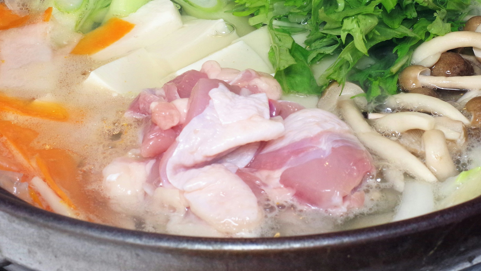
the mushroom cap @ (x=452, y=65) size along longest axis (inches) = 0.7
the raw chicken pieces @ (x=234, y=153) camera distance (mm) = 375
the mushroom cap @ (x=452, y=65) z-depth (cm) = 41.5
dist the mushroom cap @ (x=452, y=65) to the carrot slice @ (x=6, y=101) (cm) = 18.1
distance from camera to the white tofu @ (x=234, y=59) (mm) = 424
